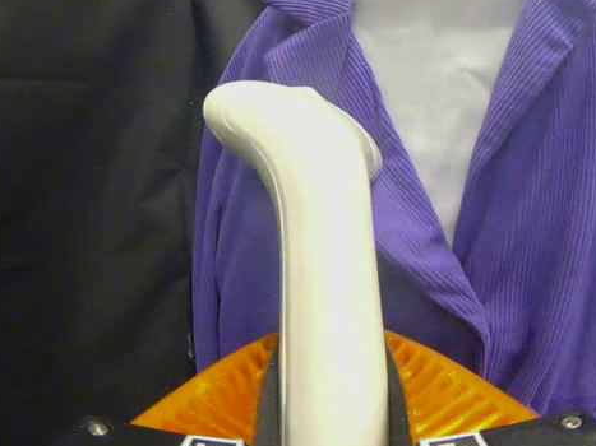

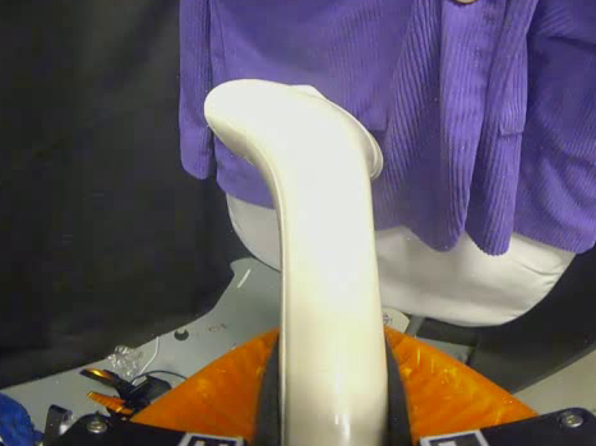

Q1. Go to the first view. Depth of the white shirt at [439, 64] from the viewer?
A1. about 24.6 centimeters

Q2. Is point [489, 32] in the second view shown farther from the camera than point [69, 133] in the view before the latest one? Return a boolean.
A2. false

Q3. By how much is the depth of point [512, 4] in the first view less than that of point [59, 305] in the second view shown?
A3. 77.9 centimeters

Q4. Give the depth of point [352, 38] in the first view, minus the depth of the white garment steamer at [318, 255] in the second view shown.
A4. 13.1 centimeters

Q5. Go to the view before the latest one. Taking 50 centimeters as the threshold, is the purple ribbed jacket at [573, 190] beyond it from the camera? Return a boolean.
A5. false

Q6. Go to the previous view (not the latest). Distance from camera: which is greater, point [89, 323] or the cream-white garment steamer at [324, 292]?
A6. point [89, 323]

